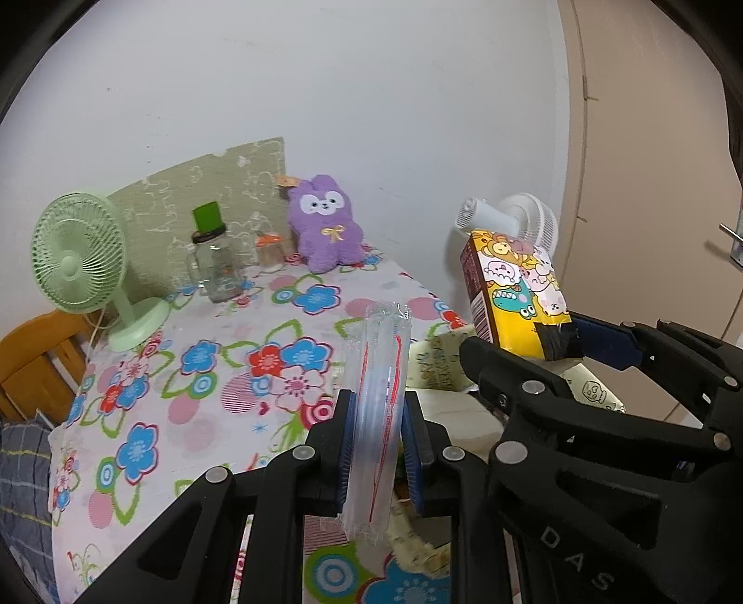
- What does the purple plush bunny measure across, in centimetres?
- Around 12.4 centimetres, I'd say.
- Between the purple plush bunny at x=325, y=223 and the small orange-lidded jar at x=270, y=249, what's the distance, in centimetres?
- 12.5 centimetres
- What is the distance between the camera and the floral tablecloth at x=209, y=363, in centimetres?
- It's 36.6 centimetres away.
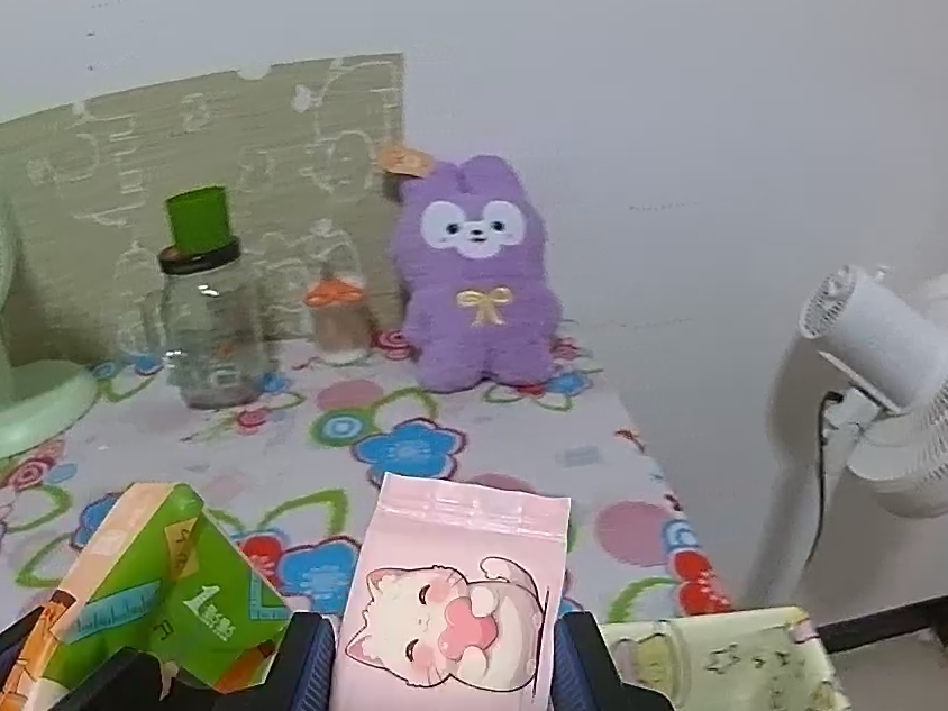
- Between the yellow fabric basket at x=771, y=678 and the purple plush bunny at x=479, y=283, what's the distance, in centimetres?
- 40.7 centimetres
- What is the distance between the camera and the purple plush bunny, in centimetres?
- It's 56.2 centimetres away.
